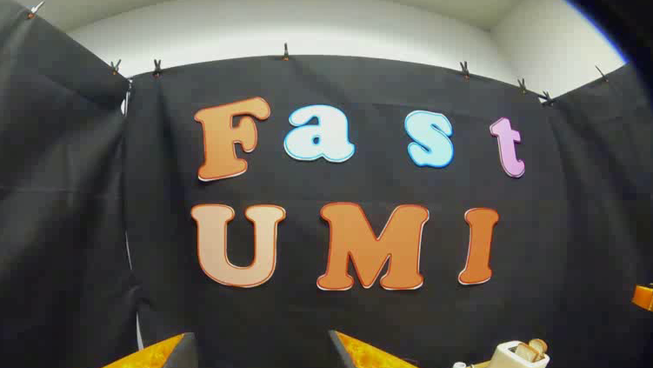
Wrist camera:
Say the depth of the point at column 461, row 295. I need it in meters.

0.828 meters.

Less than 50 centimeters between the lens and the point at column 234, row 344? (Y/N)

N

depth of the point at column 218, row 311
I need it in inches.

31.1 inches from the camera.

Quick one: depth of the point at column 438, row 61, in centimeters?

Close to 103.7 centimeters.

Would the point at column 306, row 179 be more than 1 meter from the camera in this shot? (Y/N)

N

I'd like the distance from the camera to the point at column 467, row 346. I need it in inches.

It's roughly 31.3 inches from the lens.

